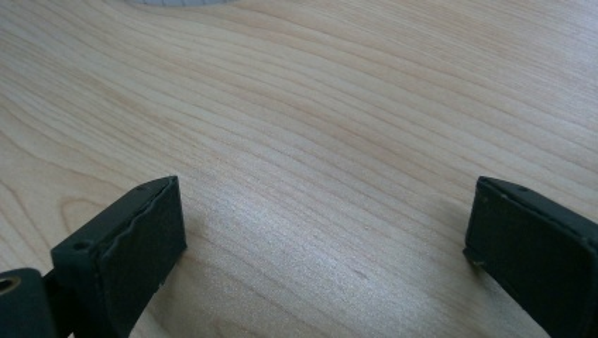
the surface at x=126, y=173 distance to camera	10.8 cm
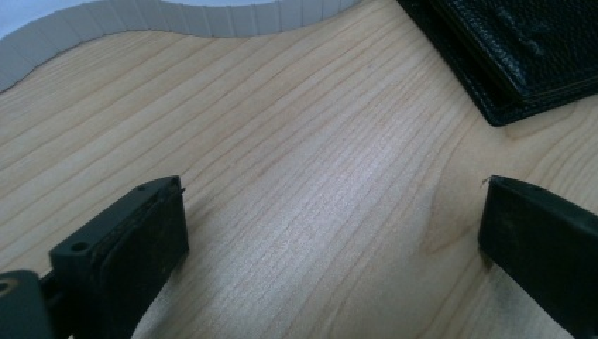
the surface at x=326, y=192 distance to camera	10.3 cm
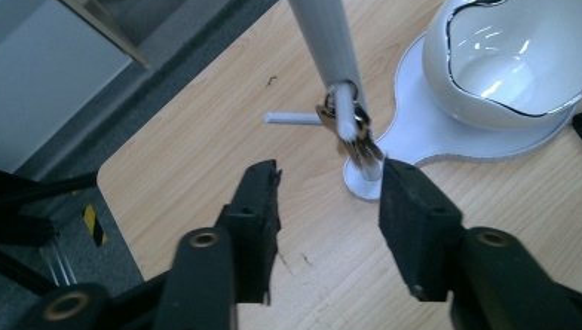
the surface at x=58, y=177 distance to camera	135.2 cm
